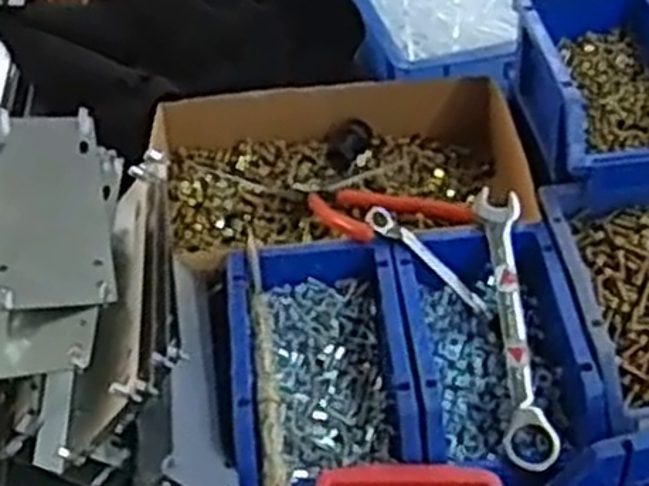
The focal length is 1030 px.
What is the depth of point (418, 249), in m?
0.638
